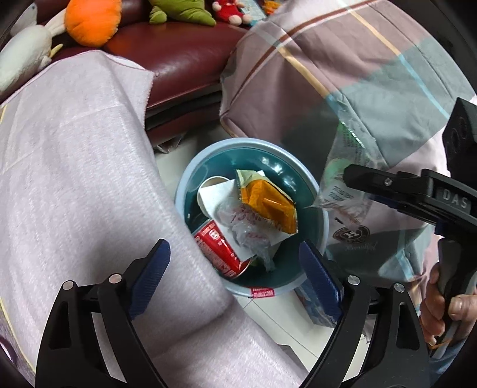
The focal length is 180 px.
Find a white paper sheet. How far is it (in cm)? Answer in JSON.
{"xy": [215, 194], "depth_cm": 29.4}
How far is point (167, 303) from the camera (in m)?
0.115
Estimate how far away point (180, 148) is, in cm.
73.5
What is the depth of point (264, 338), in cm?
13.2
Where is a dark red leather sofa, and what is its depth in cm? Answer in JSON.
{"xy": [185, 60], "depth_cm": 37.8}
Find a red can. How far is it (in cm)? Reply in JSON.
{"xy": [220, 250], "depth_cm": 25.5}
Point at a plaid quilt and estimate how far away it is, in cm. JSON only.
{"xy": [342, 74], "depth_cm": 22.5}
